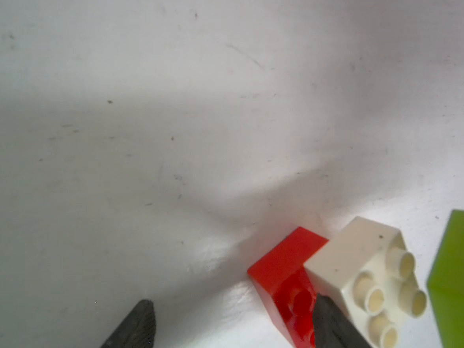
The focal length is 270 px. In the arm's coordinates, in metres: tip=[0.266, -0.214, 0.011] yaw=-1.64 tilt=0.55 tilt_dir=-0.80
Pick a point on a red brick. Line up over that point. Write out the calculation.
Red brick: at (287, 276)
Going straight down, the gripper lands at: (232, 304)
Gap right in the image ≈ 0.015 m
Gap up in the image ≈ 0.013 m
Image right, in the arm's axes = (cos(yaw), sin(yaw)) = (cos(-1.64), sin(-1.64)) = (-0.069, -0.998)
Image up, in the arm's axes = (-sin(yaw), cos(yaw)) = (0.998, -0.069)
Move = gap right × image right + gap up × image up = 0.015 × (-0.069, -0.998) + 0.013 × (0.998, -0.069) = (0.012, -0.016) m
Goal = tip + move = (0.266, -0.214) + (0.012, -0.016) = (0.278, -0.230) m
Distance to move = √(0.012² + (-0.016)²) = 0.02000 m
Lined up already (within 0.02 m)? 0.02000 ≥ 0.02, so no
